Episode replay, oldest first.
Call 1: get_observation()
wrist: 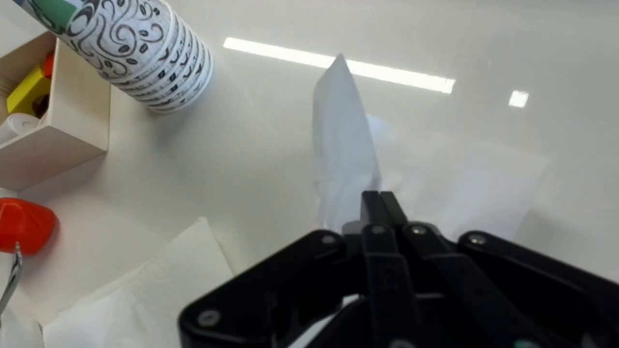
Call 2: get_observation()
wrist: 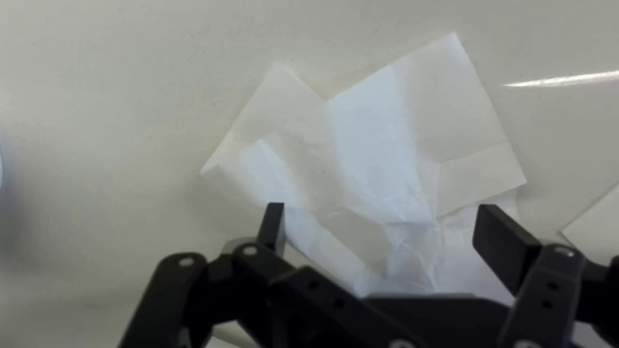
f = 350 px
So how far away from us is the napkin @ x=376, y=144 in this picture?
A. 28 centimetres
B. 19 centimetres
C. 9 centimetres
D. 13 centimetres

B

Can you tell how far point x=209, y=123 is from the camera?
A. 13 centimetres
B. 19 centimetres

B

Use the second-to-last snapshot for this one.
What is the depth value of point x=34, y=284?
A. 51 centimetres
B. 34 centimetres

B

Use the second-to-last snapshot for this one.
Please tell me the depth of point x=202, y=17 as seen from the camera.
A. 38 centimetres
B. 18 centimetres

A

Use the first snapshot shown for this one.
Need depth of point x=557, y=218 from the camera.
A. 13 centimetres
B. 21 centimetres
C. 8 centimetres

B

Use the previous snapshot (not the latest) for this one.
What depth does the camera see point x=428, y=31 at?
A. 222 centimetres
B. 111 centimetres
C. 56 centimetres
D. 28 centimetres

D

